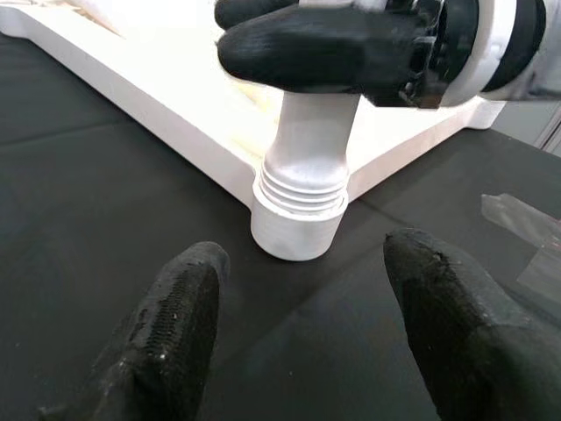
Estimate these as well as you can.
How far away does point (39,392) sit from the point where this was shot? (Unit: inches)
I'd estimate 5.1 in.

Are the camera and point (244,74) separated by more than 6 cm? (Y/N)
Y

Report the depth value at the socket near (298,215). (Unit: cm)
Roughly 17.1 cm.

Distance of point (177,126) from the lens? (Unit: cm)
It's 23.8 cm away.

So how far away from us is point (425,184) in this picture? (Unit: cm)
That's 29.4 cm.

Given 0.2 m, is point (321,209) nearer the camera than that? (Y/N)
Y

